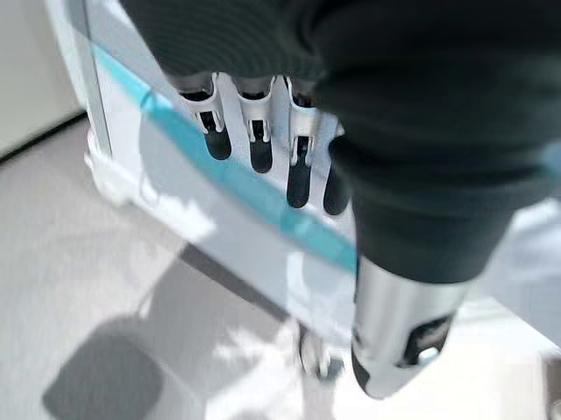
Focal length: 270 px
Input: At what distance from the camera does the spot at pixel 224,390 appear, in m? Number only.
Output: 0.576
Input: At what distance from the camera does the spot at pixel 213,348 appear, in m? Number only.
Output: 0.600
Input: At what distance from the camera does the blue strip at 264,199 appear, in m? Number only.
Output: 0.327
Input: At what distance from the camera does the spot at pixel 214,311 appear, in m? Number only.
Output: 0.630
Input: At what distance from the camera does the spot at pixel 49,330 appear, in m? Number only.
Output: 0.501
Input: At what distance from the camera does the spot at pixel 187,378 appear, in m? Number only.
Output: 0.559
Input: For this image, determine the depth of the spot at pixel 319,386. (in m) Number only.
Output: 0.664
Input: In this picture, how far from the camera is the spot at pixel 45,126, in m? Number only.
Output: 0.614
